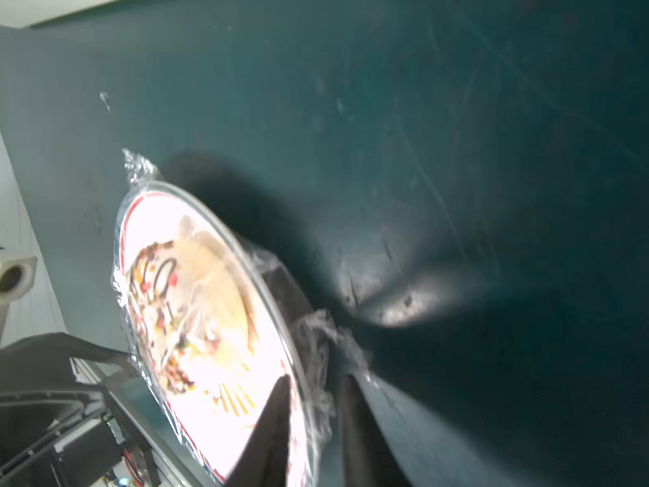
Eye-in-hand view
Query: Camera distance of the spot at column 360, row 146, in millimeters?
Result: Maybe 87 millimeters.
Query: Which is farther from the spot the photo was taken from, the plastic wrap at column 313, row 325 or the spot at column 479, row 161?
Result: My answer is the plastic wrap at column 313, row 325.
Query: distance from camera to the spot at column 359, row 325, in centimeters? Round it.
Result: I'd say 10 centimeters.
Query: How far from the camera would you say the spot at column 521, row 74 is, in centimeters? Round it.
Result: Estimated at 6 centimeters.
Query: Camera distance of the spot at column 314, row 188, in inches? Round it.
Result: About 4 inches.
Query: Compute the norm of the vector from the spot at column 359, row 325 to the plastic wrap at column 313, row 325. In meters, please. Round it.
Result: Around 0.02 meters, point to point.
